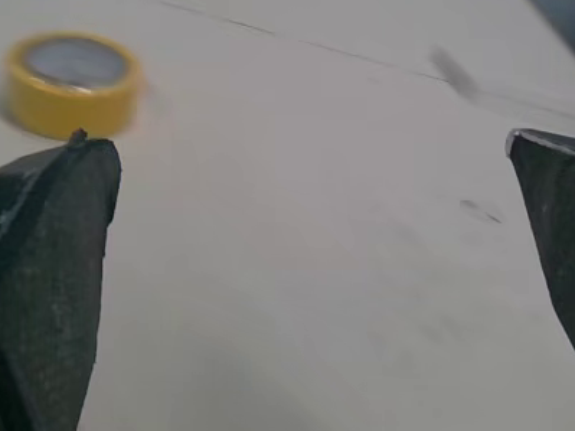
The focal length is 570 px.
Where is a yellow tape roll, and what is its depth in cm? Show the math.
Location: (74, 81)
Edge pixels: (8, 89), (140, 82)
Size in the image = √((140 − 8)² + (89 − 82)²) = 132 px
Actual size ≈ 4.7 cm
Depth = focal length × actual size / size in the image = 570 × 4.7 / 132 = 20.3 cm
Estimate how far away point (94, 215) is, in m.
0.086
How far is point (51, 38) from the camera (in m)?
0.227
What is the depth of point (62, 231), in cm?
7.2
